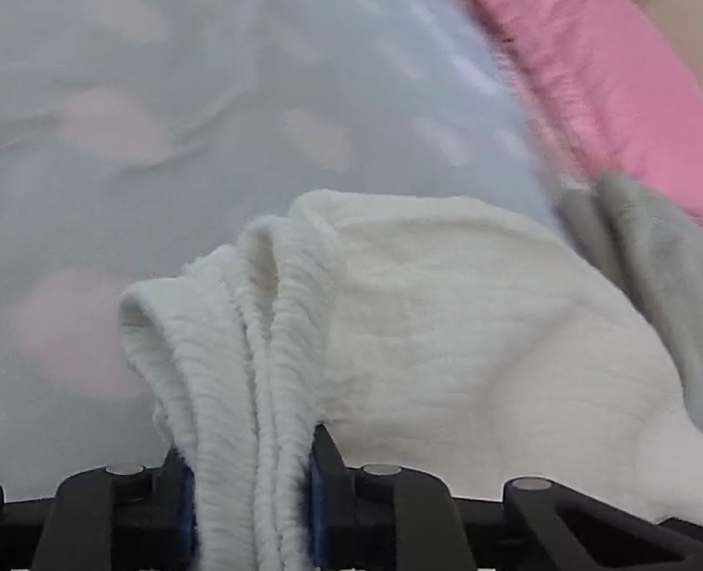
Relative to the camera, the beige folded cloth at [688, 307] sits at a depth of 26 inches.
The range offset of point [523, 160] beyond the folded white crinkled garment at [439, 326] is 25 inches.
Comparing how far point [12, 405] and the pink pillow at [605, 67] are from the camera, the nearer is point [12, 405].
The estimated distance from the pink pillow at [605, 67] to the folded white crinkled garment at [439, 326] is 36 inches.
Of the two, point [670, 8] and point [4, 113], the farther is point [670, 8].
